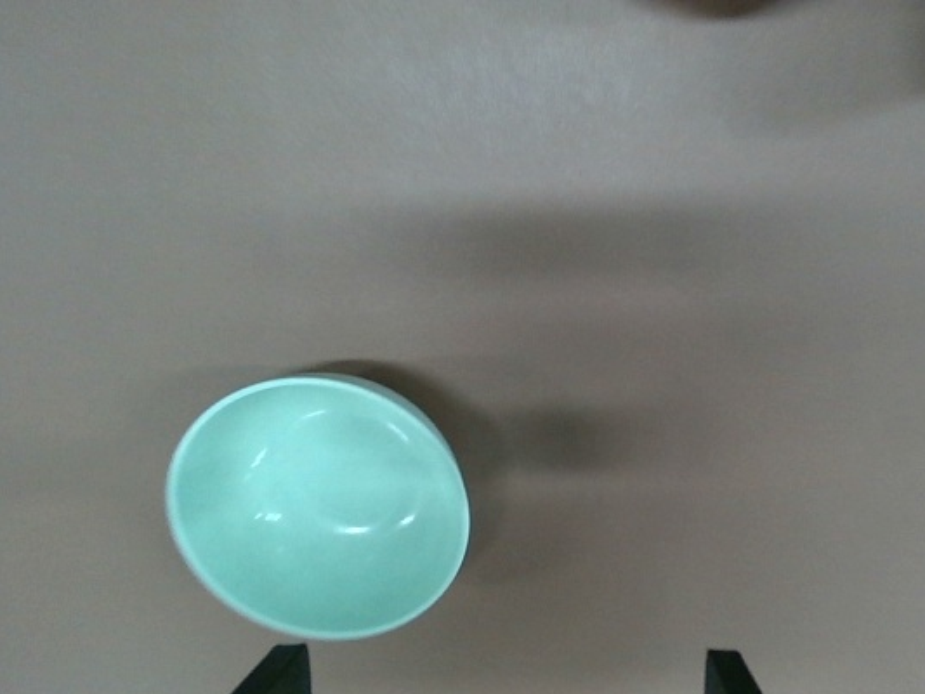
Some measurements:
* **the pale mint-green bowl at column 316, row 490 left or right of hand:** Left
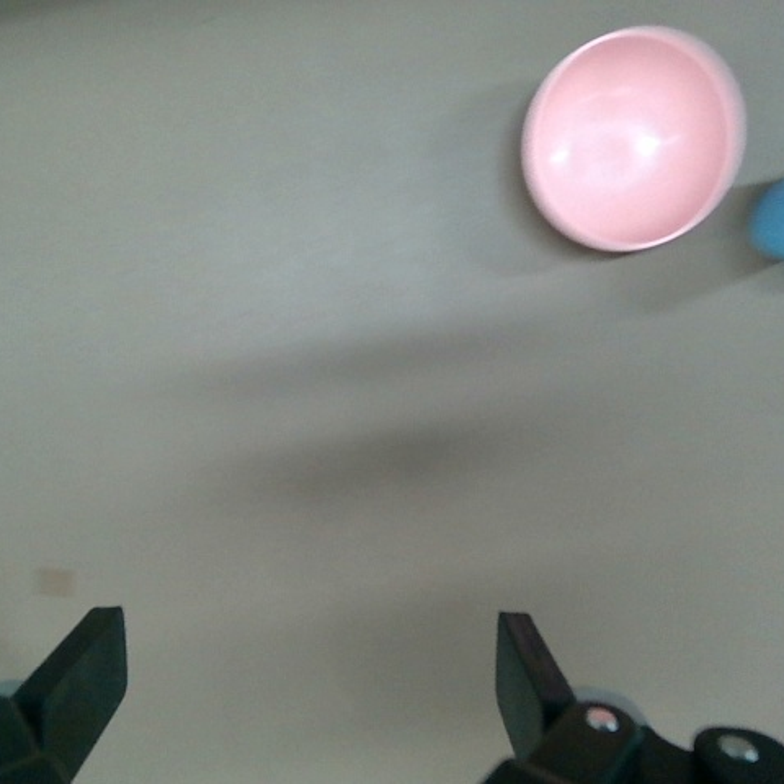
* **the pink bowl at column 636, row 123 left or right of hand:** Right
